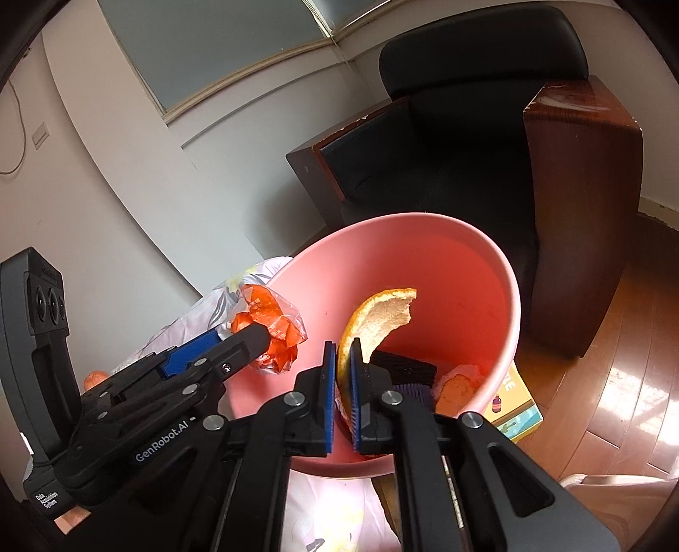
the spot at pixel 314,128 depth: 44.7 in.
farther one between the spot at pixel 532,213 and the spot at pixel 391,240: The spot at pixel 532,213.
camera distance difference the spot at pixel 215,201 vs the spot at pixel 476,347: 22.5 in.
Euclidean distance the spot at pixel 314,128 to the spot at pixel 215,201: 25.7 in.
